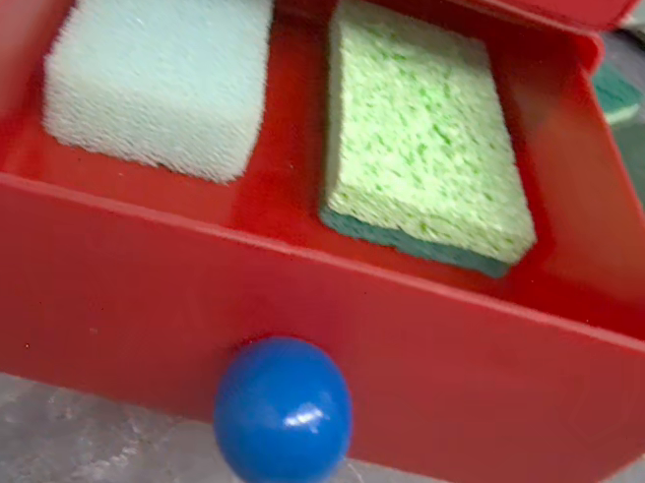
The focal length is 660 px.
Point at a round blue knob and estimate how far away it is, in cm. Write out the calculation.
Position in the image: (286, 390)
Edges: (215, 411), (350, 420)
Span in pixels = sqrt((350 - 215)**2 + (420 - 411)**2) = 135 px
Physical span ~ 2.8 cm
Distance = focal length * physical span / span in pixels = 660 * 2.8 / 135 = 13.7 cm
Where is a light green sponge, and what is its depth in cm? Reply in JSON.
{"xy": [423, 193], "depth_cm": 22.2}
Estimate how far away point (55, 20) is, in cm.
22.8
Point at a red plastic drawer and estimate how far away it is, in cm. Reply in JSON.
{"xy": [82, 271], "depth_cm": 14.0}
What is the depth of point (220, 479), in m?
0.243
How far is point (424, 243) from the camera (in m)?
0.229
